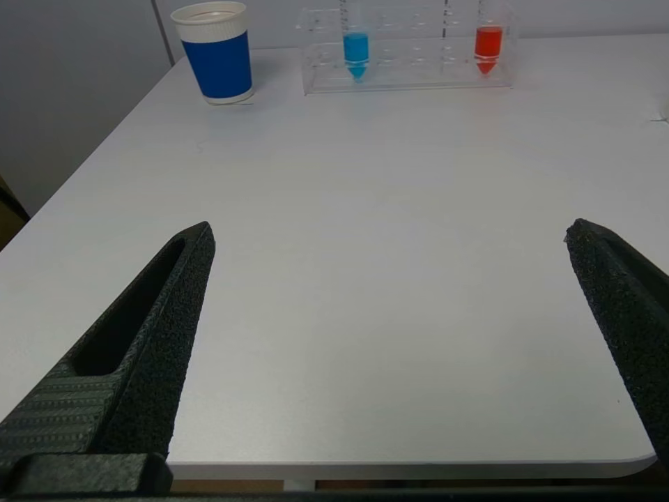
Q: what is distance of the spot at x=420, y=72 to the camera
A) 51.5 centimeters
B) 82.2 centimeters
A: A
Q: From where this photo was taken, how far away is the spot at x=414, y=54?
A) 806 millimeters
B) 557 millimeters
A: B
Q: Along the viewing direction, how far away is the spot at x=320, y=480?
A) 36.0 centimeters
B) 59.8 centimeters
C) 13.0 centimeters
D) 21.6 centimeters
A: D
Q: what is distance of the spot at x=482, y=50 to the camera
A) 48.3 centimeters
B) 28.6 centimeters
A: A
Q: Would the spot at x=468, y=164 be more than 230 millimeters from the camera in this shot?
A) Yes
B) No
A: A
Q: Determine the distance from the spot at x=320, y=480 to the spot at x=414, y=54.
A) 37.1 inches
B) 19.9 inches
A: B
